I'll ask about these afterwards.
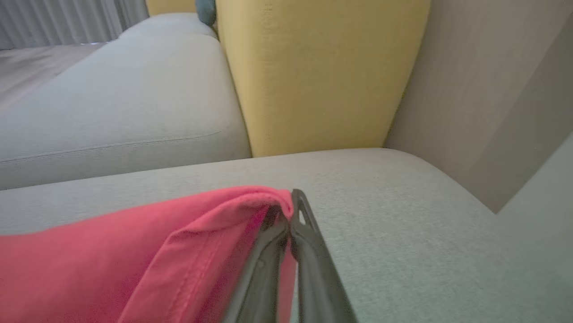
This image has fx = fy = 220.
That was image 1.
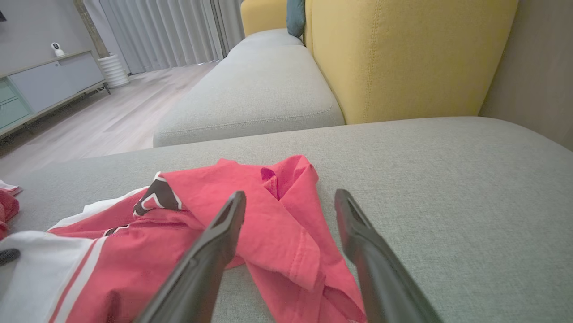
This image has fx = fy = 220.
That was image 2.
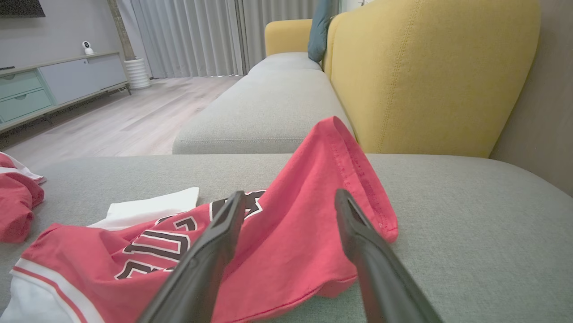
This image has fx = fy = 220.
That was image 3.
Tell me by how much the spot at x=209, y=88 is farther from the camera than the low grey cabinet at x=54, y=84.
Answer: about 37.8 inches
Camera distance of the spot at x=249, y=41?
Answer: about 130.0 inches
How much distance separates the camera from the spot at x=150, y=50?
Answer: about 134.5 inches
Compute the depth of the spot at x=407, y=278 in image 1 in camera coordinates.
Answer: about 7.5 inches
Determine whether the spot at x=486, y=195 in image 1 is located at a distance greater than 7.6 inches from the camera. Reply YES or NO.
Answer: YES
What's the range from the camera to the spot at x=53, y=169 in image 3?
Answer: about 17.9 inches
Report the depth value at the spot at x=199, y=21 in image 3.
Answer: about 125.0 inches
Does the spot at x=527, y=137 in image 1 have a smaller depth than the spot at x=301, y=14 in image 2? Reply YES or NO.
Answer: YES
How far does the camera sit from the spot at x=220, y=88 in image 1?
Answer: about 24.1 inches
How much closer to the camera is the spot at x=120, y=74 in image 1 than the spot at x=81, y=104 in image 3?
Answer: 71.3 inches
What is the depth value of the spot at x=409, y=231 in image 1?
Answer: about 9.2 inches
